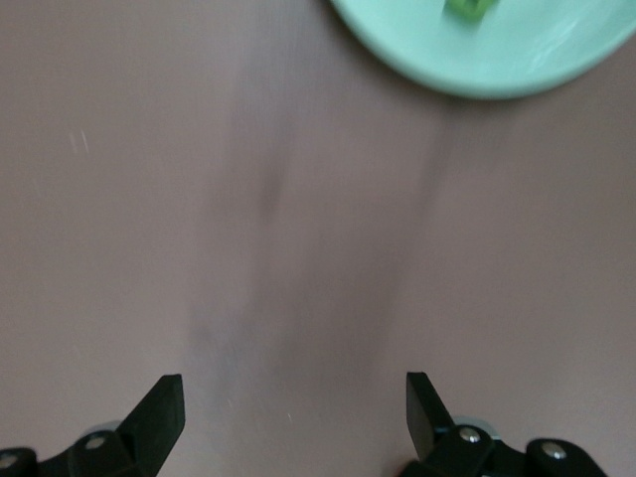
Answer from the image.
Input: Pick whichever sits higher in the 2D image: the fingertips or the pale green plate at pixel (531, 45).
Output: the pale green plate at pixel (531, 45)
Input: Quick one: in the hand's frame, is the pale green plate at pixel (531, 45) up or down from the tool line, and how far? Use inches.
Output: up 6.3 inches
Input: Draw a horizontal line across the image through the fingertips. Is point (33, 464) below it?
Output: yes
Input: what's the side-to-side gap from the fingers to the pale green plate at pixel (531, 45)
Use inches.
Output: right 4.9 inches
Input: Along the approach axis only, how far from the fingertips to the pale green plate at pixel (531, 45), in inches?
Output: 2.3 inches
